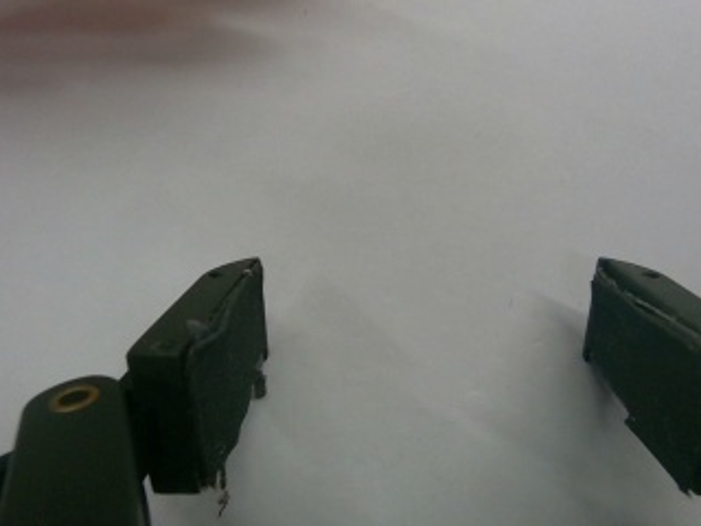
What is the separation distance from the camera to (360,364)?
0.118 metres

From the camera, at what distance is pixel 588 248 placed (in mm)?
131

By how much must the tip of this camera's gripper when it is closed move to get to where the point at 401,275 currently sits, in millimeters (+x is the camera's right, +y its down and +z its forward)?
(-3, -3, 18)

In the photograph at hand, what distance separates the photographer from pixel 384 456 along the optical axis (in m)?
0.105

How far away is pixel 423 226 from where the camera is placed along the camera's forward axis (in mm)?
136

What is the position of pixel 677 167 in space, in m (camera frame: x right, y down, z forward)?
(0.102, -0.030, 0.140)

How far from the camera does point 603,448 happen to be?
106 mm

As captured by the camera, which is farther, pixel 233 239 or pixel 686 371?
pixel 233 239

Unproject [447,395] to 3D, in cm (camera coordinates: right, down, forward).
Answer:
(2.4, 3.2, 11.3)

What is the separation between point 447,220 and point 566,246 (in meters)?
0.034

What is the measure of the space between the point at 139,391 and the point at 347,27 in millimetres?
153

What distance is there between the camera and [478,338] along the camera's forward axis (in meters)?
0.120

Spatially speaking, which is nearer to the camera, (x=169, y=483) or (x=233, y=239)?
(x=169, y=483)

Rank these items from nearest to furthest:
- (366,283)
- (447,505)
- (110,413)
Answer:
(110,413), (447,505), (366,283)

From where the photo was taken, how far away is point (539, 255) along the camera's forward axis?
0.428ft

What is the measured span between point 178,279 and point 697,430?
0.115 m

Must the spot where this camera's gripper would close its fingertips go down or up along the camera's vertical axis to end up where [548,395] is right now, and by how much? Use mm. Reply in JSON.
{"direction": "down", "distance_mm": 26}

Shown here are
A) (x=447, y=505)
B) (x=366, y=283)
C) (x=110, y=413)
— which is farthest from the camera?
(x=366, y=283)

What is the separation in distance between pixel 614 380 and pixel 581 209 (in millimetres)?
63

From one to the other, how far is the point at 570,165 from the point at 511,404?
0.076 m

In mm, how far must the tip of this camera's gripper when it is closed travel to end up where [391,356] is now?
20

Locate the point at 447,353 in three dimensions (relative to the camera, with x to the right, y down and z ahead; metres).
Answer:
(0.025, 0.023, 0.118)

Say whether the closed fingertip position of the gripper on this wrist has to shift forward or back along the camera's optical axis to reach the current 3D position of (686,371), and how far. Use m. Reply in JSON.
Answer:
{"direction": "back", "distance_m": 0.047}

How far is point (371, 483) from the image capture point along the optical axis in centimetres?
10.2

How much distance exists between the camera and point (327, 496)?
102mm

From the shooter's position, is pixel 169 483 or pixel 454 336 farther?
pixel 454 336

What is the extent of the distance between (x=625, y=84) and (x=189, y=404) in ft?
0.556
